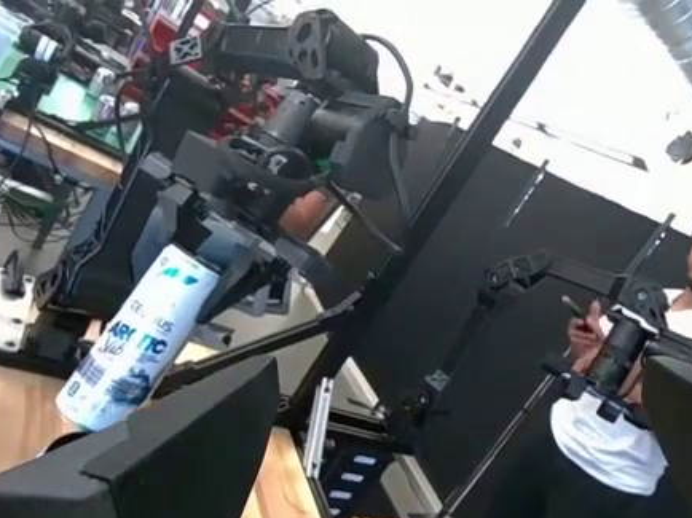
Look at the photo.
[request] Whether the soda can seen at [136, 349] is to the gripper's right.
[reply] no
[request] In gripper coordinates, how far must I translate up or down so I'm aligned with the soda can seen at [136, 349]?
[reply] 12.4 centimetres down
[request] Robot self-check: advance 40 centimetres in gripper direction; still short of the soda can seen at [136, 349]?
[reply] no
